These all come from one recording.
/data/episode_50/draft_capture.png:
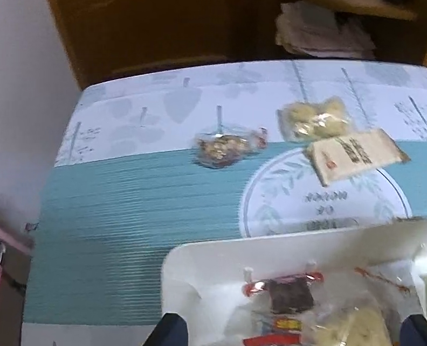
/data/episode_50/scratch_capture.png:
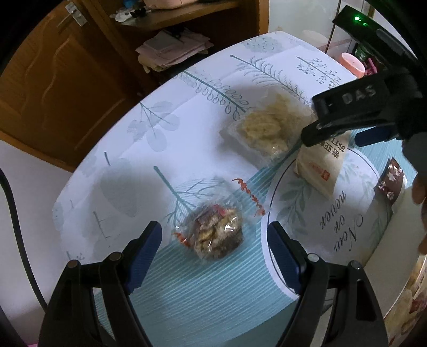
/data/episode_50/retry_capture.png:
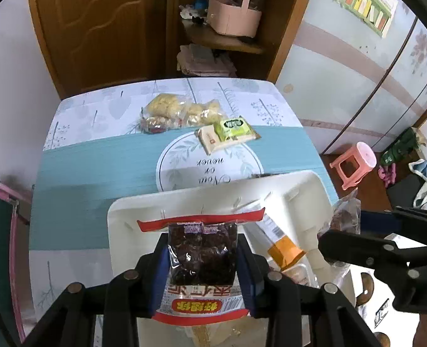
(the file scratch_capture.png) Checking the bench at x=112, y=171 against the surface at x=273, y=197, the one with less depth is the surface at x=273, y=197.
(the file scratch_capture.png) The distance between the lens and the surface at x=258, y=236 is 155 mm.
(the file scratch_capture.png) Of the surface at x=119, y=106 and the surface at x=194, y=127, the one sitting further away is the surface at x=119, y=106.
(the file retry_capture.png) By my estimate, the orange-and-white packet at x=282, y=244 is 257 mm from the camera.
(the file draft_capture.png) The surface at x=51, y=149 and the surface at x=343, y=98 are 1215 mm apart.
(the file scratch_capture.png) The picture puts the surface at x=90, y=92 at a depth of 671 mm.
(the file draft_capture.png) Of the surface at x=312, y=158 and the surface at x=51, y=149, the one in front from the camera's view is the surface at x=312, y=158.
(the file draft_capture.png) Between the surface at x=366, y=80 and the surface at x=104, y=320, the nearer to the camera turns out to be the surface at x=104, y=320.
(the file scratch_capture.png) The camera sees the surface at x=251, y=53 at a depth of 223 mm.
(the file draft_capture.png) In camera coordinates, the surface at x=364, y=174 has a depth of 387 mm.
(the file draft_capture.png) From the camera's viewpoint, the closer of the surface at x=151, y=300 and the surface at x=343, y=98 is the surface at x=151, y=300.
